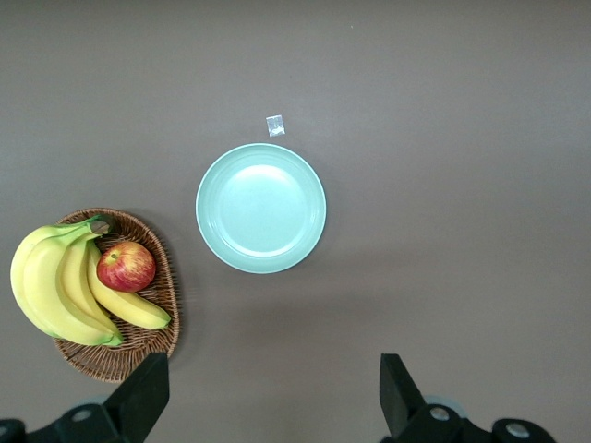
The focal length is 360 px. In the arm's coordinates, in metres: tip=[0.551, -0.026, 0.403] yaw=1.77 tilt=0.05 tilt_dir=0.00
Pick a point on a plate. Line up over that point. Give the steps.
Plate: pixel (260, 208)
Going straight down, the gripper lands at: (294, 229)
Offset right in the picture: about -0.051 m
Offset up in the picture: about 0.035 m
Picture right, in the arm's axes = (cos(yaw), sin(yaw)) = (cos(1.77), sin(1.77)) = (-0.198, 0.980)
Picture up, in the arm's axes = (-sin(yaw), cos(yaw)) = (-0.980, -0.198)
Move = offset right * picture right + offset up * picture up = -0.051 * (-0.198, 0.980) + 0.035 * (-0.980, -0.198) = (-0.024, -0.057) m
Goal = tip + move = (0.551, -0.026) + (-0.024, -0.057) = (0.527, -0.083) m
Distance to move = sqrt((-0.024)^2 + (-0.057)^2) = 0.062 m
Lined up already (within 0.02 m)? 0.062 >= 0.02, so no
